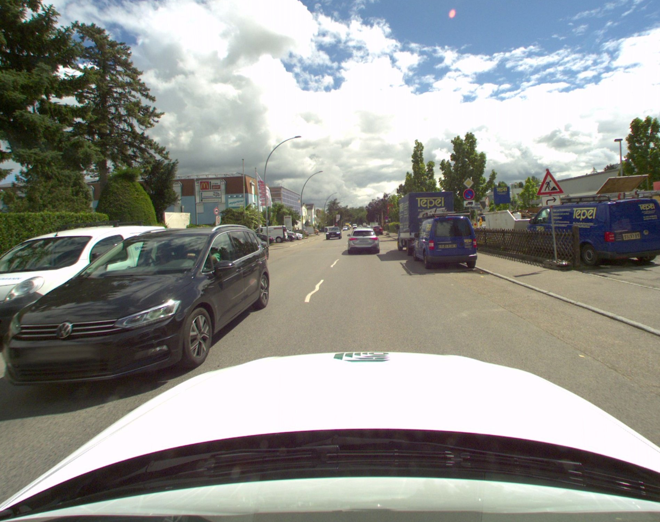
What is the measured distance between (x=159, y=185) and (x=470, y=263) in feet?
52.7

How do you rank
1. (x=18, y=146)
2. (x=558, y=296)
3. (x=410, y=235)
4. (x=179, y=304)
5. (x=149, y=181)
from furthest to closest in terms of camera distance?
(x=149, y=181)
(x=410, y=235)
(x=18, y=146)
(x=558, y=296)
(x=179, y=304)

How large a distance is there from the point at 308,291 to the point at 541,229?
8.19 m

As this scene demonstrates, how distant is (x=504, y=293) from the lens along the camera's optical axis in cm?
711

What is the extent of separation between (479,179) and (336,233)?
20.3 m

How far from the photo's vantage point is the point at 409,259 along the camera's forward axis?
14.6m

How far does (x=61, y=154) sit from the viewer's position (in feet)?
35.1

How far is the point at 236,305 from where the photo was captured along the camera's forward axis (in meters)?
5.19

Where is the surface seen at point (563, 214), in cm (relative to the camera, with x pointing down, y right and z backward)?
(-154, 804, -1083)

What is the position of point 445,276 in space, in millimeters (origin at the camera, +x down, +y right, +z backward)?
(436, 3426, -9774)

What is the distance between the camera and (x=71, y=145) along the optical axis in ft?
40.0

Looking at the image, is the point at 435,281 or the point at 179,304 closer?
the point at 179,304

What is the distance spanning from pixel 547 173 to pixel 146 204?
15.0 metres

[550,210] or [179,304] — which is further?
[550,210]

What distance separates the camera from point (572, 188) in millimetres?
61349

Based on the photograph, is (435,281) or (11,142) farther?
(11,142)

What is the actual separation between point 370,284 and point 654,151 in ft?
115

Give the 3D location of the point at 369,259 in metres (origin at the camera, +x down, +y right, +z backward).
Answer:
(-0.10, 1.87, -15.73)

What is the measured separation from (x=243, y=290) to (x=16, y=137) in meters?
10.7

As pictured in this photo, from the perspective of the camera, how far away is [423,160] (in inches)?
1393

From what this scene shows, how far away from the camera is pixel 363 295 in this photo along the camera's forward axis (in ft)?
24.8

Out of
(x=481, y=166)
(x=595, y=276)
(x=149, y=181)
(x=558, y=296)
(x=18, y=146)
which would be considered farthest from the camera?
(x=481, y=166)

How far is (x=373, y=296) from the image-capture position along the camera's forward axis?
24.0 ft
